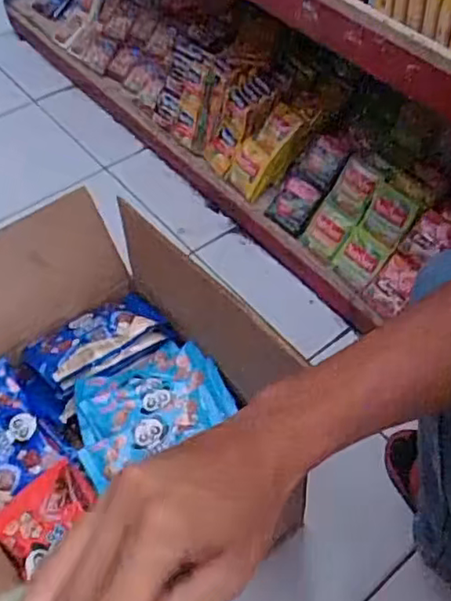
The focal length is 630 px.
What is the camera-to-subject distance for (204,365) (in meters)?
0.75

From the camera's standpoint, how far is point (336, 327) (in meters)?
0.99

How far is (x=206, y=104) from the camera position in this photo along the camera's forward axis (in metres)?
1.09

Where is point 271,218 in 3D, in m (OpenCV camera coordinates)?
(0.078, -0.135, 1.025)

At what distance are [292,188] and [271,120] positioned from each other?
0.13 meters

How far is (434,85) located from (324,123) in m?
0.44

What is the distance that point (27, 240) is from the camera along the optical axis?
0.75 metres

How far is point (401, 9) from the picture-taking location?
0.58m

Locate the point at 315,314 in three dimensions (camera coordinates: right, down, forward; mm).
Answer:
(150, 23, 1019)

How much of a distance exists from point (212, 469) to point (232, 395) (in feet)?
1.38

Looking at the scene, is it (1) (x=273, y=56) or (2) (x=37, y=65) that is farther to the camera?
(2) (x=37, y=65)

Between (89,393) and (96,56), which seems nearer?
(89,393)

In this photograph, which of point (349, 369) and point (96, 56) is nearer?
point (349, 369)

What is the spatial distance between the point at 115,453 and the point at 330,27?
20.29 inches

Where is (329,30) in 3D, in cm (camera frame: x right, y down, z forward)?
(11.4, -29.7, 67.2)

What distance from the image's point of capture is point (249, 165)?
106.3 cm

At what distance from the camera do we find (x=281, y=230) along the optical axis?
1.01 meters

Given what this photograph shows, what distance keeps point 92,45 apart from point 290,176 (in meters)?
0.58

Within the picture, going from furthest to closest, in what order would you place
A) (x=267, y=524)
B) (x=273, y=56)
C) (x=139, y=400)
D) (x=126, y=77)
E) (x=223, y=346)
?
1. (x=126, y=77)
2. (x=273, y=56)
3. (x=223, y=346)
4. (x=139, y=400)
5. (x=267, y=524)

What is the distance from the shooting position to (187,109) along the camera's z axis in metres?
1.12

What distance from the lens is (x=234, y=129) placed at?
42.54 inches

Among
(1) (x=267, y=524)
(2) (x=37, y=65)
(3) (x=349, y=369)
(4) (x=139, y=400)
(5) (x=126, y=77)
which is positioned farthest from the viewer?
(2) (x=37, y=65)

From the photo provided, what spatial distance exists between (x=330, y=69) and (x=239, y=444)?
2.972 ft
